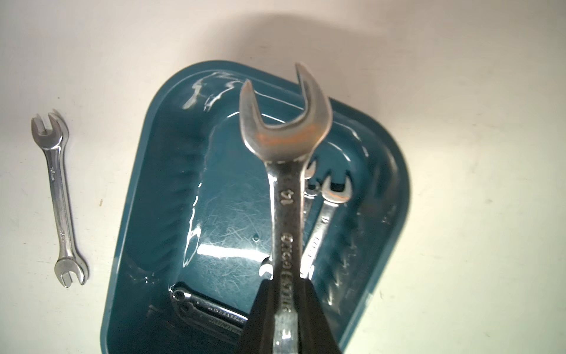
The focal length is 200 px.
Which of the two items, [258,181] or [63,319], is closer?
[258,181]

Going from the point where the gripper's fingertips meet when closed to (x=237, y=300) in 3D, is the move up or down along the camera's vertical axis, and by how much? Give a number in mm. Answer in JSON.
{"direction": "down", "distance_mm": 72}

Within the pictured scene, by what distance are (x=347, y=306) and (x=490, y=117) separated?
0.596 ft

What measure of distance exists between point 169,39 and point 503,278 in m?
0.365

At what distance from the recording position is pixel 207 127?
0.176 m

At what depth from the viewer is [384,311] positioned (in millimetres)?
197

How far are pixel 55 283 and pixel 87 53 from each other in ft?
0.793

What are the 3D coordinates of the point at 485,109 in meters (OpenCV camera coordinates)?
(0.166, -0.051, 0.162)

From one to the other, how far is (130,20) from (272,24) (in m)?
0.128

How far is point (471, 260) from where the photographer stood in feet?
0.595

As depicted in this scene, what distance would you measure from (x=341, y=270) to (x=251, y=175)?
110 millimetres

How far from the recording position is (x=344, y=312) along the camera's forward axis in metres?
0.141

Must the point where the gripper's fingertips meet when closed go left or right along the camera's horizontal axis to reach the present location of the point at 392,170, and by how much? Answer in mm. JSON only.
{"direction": "right", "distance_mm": 63}

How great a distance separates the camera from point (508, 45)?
0.505 ft

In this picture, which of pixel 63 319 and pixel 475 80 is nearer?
pixel 475 80

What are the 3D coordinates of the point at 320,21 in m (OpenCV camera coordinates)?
(0.031, -0.118, 0.163)

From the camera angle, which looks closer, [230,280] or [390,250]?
[390,250]

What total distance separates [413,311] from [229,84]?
251 millimetres

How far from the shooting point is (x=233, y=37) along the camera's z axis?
0.563ft

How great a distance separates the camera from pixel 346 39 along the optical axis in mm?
164

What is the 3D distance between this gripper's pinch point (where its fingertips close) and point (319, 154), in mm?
113

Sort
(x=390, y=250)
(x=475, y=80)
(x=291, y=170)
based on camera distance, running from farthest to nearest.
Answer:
(x=475, y=80)
(x=390, y=250)
(x=291, y=170)

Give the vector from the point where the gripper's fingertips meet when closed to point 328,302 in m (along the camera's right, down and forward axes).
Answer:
(0.039, 0.050, 0.074)

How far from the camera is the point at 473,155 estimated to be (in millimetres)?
168

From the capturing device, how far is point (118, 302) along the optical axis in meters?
0.150

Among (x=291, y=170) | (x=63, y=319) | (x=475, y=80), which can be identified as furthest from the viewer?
(x=63, y=319)

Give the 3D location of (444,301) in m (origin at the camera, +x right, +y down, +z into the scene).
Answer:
(0.155, 0.112, 0.190)
